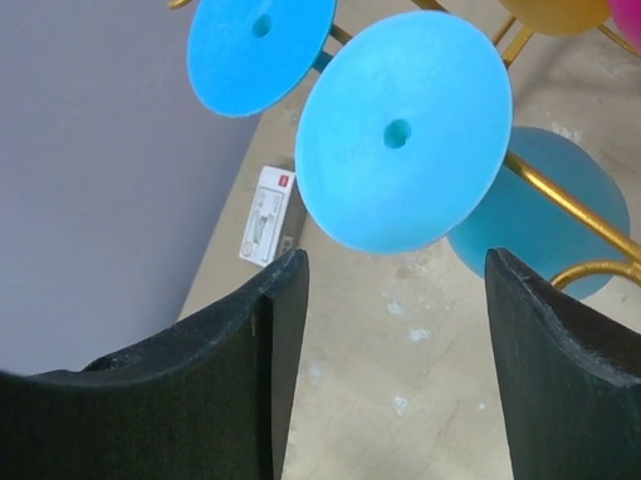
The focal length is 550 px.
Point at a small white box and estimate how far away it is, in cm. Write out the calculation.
Pixel: (275, 215)
Edge pixels: (249, 211), (302, 226)
Apparent size = sqrt((302 - 249)**2 + (226 - 211)**2) = 55 px
Actual size ~ 6.3 cm
Depth = focal length * actual size / apparent size = 550 * 6.3 / 55 = 63.0 cm
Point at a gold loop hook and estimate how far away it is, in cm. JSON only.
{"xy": [612, 268], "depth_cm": 13.2}
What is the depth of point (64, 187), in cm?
57.0
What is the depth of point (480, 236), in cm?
22.5
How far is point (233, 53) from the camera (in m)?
0.210
